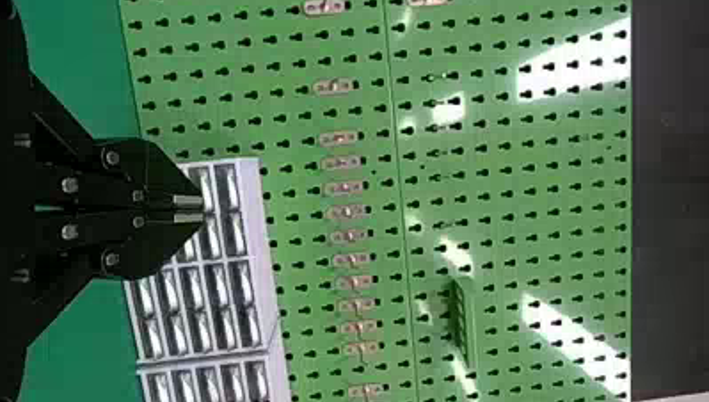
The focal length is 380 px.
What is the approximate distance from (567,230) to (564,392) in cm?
37.9

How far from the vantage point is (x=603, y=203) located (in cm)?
81.4

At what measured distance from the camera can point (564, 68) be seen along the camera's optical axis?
774 millimetres

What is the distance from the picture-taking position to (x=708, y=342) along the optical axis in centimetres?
94.8

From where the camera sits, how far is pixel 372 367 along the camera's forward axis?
831 mm

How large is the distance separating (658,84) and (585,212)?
34.1cm

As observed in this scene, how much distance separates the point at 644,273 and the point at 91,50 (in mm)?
1233

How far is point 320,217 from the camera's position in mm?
798

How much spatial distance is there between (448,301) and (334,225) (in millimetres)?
297

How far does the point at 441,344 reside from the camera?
0.834 meters

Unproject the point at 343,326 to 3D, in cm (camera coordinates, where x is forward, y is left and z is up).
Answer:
(81.4, 2.3, -26.8)

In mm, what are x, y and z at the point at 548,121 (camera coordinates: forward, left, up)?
(786, -397, 162)

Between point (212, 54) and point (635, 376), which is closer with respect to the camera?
point (212, 54)

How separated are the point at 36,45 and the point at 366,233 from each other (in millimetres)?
597

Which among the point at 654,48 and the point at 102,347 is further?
the point at 654,48

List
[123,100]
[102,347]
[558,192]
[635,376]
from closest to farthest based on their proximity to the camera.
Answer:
1. [102,347]
2. [123,100]
3. [558,192]
4. [635,376]

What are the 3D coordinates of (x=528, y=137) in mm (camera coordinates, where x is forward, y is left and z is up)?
(788, -358, 130)

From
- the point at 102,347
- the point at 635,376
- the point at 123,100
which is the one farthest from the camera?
the point at 635,376

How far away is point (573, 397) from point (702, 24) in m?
0.876

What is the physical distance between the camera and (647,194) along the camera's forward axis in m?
0.887

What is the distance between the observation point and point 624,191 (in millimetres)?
812

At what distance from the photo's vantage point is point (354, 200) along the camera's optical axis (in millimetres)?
784

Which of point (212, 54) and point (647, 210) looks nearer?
point (212, 54)
